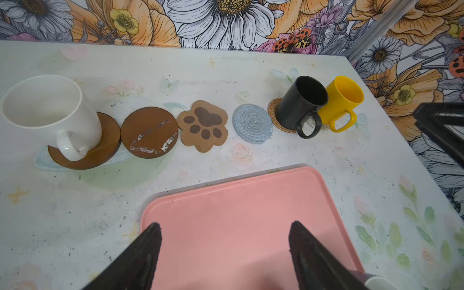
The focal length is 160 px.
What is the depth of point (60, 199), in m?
0.261
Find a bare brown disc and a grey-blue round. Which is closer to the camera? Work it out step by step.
Bare brown disc: pixel (149, 132), depth ~ 33.1 cm
Grey-blue round: pixel (252, 124), depth ~ 40.6 cm
Depths: 33.1 < 40.6
Closer: bare brown disc
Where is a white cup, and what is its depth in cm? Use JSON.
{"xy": [48, 110], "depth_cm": 25.0}
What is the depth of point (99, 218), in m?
0.262
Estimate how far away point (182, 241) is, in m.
0.271
